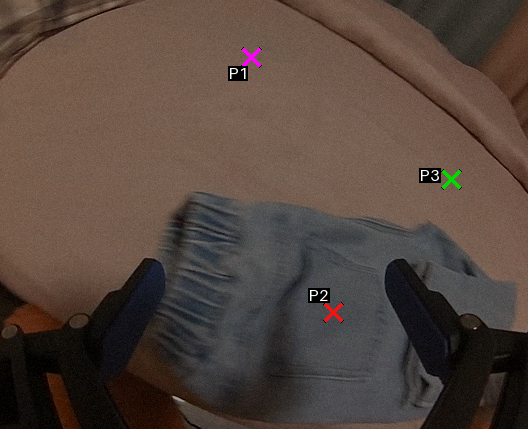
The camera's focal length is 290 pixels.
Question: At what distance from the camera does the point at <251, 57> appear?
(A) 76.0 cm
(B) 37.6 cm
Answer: B

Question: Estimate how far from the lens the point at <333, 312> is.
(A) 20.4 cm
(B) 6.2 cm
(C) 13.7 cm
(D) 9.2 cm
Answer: A

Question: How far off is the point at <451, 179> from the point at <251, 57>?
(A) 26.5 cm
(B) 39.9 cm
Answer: B

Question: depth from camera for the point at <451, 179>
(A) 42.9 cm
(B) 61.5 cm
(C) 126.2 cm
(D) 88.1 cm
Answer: A

